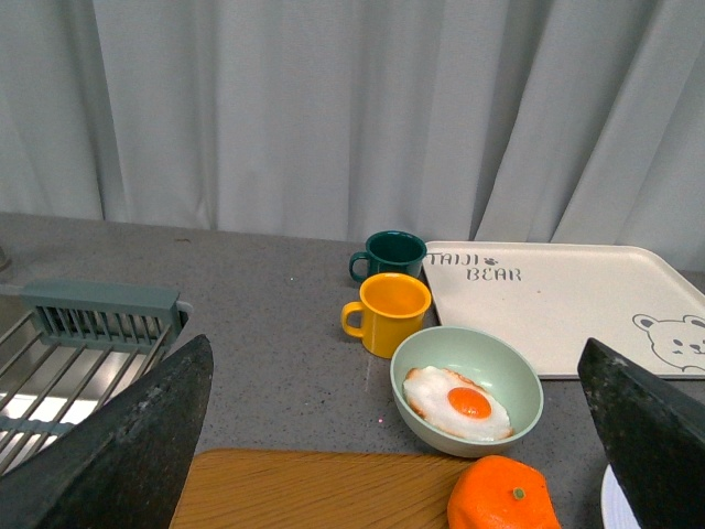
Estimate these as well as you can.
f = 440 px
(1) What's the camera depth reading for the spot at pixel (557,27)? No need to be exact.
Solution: Roughly 50 centimetres from the viewpoint.
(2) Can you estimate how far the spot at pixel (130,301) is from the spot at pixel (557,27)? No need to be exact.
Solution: Somewhere around 60 centimetres.
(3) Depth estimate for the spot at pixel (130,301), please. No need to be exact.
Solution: Looks like 53 centimetres.
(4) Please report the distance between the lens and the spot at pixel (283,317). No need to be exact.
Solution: It's about 53 centimetres away.
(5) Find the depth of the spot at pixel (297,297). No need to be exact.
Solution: Looks like 57 centimetres.
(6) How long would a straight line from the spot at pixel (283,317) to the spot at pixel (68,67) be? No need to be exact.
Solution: Looks like 45 centimetres.
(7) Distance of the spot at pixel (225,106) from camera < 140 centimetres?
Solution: Yes
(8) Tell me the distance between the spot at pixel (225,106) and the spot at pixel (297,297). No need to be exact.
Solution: Best guess: 28 centimetres.
